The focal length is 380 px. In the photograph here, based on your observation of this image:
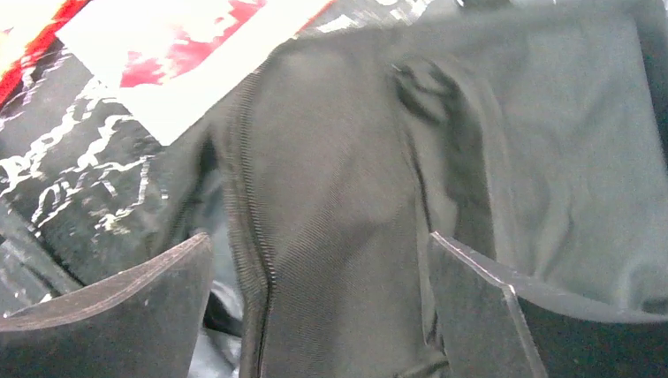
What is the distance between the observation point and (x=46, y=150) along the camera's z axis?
0.324 m

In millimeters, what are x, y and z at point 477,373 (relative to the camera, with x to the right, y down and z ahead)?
(38, 49, 101)

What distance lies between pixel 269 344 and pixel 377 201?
5.56 inches

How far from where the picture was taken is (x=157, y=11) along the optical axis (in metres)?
0.331

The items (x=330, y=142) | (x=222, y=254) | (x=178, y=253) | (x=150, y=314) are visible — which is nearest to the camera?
(x=150, y=314)

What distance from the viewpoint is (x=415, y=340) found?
0.334 meters

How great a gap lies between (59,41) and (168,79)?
101 millimetres

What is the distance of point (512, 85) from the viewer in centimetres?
29.0

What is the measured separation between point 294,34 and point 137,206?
204mm

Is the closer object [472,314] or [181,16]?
[472,314]

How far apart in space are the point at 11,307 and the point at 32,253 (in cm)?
5.2

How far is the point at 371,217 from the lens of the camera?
0.307 metres

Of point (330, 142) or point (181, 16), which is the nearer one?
point (330, 142)

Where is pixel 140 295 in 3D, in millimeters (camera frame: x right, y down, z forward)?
(-45, 25, 88)

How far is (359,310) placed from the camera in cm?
32.3

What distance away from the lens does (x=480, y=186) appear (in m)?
0.296

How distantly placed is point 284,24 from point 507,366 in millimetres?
323

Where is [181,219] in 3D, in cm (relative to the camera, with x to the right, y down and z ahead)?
(-13.2, 2.6, 32.8)

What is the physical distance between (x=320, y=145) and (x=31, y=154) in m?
0.255

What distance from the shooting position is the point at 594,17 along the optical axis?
0.289 metres

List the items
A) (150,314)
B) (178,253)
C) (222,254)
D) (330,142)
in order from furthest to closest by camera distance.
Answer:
(222,254)
(330,142)
(178,253)
(150,314)

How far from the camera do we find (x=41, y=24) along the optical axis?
30.9cm

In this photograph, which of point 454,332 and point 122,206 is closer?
point 454,332
